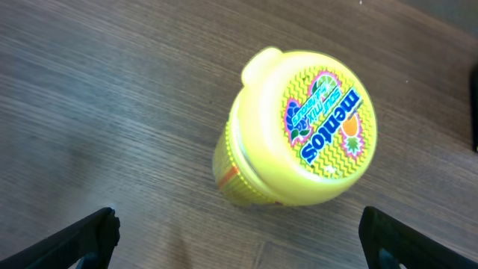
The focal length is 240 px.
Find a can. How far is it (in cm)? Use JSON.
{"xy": [296, 146], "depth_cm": 7.4}
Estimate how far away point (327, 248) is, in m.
0.165
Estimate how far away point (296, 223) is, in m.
0.167
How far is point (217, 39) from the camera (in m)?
0.204
